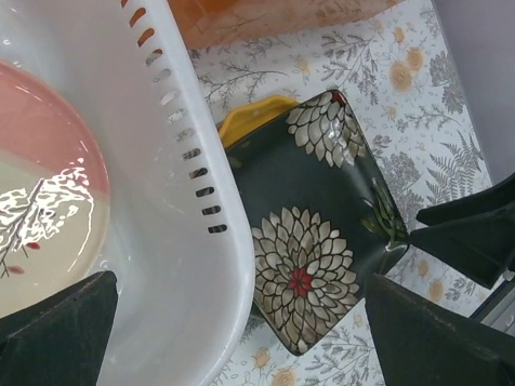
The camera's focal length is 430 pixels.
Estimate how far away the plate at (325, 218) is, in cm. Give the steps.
Physical size ≈ 19.5 cm
Opposite edges: (265, 124), (350, 308)
Size in pixels = sqrt((350 - 265)^2 + (308 - 124)^2) = 203 px
Depth = focal length * physical size / size in pixels = 430 * 19.5 / 203 = 41.3 cm
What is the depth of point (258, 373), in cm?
42.8
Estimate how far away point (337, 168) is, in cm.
42.5
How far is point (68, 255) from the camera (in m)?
0.333
